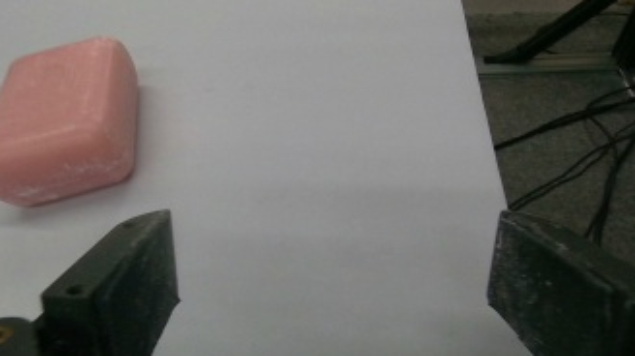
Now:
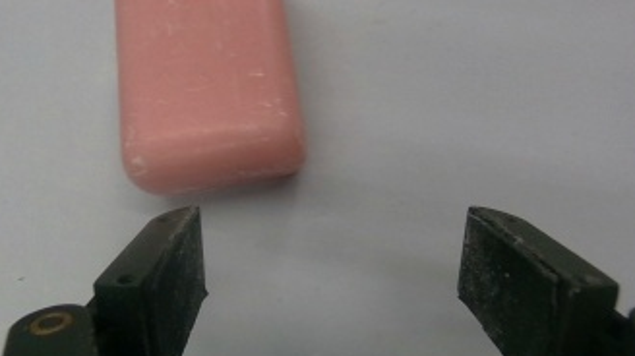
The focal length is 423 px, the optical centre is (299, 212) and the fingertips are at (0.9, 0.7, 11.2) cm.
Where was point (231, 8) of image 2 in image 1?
[77, 69]
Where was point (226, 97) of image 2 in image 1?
[57, 113]
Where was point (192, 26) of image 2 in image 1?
[48, 80]
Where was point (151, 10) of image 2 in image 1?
[24, 76]
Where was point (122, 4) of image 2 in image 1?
[7, 76]
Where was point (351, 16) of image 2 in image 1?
[188, 89]
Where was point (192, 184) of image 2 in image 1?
[30, 183]
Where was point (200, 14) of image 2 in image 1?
[55, 74]
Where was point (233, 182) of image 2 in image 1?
[66, 181]
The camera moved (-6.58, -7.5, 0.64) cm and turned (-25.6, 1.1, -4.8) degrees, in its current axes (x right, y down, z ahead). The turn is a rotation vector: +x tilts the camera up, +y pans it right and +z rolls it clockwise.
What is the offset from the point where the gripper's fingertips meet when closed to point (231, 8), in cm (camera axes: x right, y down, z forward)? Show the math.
Match in image 1: (77, 69)
Lens distortion: small
With the camera's turn undone = (77, 69) rotated by (25.6, -1.1, 4.8) degrees = (15, -234)
Shift in y = -234 - 8 = -242 px
Pixels from centre = -234 - 212 = -446 px
Depth = (focal length * move down - pixels from centre * move ahead) / shift = (423 * (-7.5) - (-446) * 0.64) / (-242) = (-3172.5 - (-285.44)) / (-242) = -2887.06 / (-242) = 11.9 cm
Right of the camera = (x - centre x) * depth / focal length = (231 - 299) * 11.9 / 423 = -1.9 cm
Down from the camera = (y - centre y) * depth / focal length = (8 - 212) * 11.9 / 423 = -5.7 cm
Offset = (right, down, depth) - fingertips = (-1.9, -5.7, 11.9) - (0.9, 0.7, 11.2) = (-2.8, -6.4, 0.7) cm
Is that point where the fingertips would close? no
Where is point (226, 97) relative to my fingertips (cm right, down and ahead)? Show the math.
Match in image 1: (57, 113)
Lens distortion: small
With the camera's turn undone = (57, 113) rotated by (25.6, -1.1, 4.8) degrees = (1, -160)
Shift in y = -160 - 97 = -257 px
Pixels from centre = -160 - 212 = -372 px
Depth = (focal length * move down - pixels from centre * move ahead) / shift = (423 * (-7.5) - (-372) * 0.64) / (-257) = (-3172.5 - (-238.08)) / (-257) = -2934.42 / (-257) = 11.4 cm
Right of the camera = (x - centre x) * depth / focal length = (226 - 299) * 11.4 / 423 = -2.0 cm
Down from the camera = (y - centre y) * depth / focal length = (97 - 212) * 11.4 / 423 = -3.1 cm
Offset = (right, down, depth) - fingertips = (-2.0, -3.1, 11.4) - (0.9, 0.7, 11.2) = (-2.9, -3.8, 0.2) cm
Is that point where the fingertips would close? no
